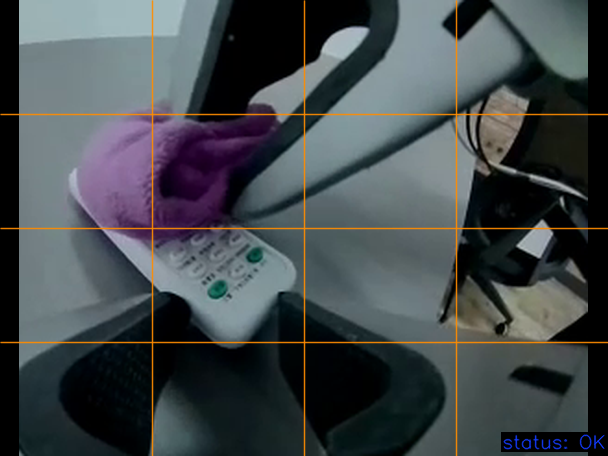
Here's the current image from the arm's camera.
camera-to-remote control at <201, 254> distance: 10.5 centimetres
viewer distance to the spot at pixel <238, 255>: 10.4 centimetres
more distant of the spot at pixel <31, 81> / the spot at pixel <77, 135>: the spot at pixel <31, 81>
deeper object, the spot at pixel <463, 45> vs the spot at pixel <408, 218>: the spot at pixel <408, 218>
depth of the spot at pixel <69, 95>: 21.1 centimetres
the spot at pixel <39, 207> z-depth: 11.4 centimetres
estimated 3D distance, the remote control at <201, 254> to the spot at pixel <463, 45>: 11.3 centimetres
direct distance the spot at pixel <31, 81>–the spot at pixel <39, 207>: 27.2 centimetres
